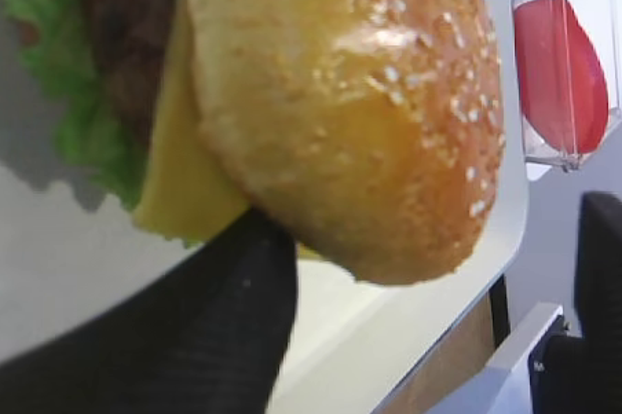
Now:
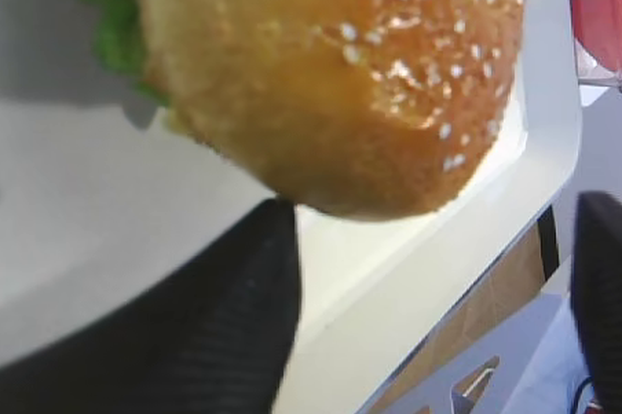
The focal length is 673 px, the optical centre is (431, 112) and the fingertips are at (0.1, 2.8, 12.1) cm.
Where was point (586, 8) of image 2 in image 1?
[534, 91]
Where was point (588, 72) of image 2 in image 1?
[535, 149]
